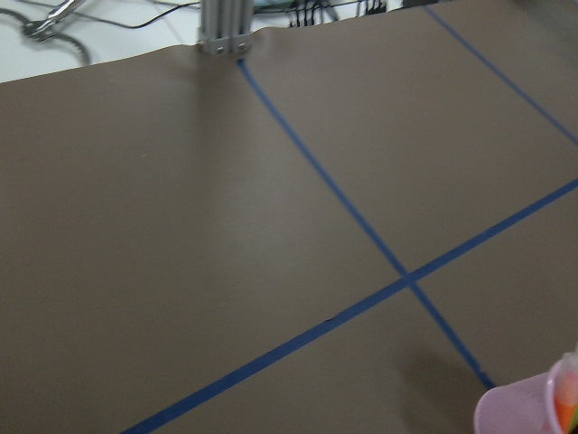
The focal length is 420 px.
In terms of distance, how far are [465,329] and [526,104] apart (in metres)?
0.41

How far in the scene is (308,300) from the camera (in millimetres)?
392

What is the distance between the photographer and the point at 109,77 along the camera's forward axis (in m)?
0.50

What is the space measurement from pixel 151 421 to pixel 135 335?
0.07 meters

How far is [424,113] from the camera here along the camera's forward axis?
0.57m

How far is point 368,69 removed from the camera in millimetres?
605

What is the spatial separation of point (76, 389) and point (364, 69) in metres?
0.52

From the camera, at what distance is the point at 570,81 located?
0.70 metres

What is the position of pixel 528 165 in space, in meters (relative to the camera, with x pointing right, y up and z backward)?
(0.321, 0.072, -0.560)

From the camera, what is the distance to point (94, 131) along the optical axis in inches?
17.67

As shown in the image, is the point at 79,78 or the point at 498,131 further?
the point at 498,131

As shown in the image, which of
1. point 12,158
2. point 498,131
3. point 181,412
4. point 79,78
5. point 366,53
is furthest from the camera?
point 366,53

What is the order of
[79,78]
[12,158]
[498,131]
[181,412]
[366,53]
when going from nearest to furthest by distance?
[181,412] < [12,158] < [79,78] < [498,131] < [366,53]

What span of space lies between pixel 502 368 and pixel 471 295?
74mm

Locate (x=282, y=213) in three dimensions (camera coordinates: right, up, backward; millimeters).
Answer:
(-7, 5, -439)

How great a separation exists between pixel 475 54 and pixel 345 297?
1.684ft

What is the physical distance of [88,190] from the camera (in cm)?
40.9

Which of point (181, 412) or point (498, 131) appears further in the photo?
point (498, 131)

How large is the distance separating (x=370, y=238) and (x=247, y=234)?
0.428ft

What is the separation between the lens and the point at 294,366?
0.36 m

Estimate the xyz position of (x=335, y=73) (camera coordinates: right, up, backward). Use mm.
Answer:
(65, 202, -585)

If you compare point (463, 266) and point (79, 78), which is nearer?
point (463, 266)

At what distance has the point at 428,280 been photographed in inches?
16.91
